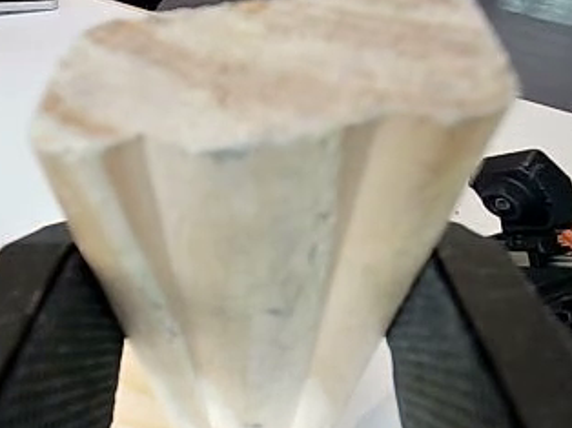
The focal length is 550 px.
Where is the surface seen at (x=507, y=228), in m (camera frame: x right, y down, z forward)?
(0.117, 0.007, 0.303)

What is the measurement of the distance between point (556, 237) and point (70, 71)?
286 millimetres

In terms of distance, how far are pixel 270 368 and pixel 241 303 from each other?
2.0 centimetres

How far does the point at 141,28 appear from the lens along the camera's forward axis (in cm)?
6.2

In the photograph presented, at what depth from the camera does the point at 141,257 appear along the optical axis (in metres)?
0.065

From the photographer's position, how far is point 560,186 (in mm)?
293

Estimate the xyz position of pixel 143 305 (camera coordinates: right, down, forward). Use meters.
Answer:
(-0.020, 0.012, 0.075)

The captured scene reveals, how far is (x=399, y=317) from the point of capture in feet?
0.277

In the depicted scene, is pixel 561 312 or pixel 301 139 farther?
pixel 561 312

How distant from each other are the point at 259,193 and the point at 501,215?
0.896 feet

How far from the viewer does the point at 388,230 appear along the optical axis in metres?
0.064

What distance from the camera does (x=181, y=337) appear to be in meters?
0.080

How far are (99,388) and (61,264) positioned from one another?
21mm

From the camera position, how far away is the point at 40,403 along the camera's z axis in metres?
0.062

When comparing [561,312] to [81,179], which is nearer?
[81,179]

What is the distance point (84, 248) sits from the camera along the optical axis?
2.68 inches

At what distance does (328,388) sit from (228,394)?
1.8cm

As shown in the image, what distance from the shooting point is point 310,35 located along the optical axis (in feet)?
0.200

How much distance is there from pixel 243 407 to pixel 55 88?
64 millimetres

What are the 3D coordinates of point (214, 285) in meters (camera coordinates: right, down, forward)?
(-0.009, 0.009, 0.067)
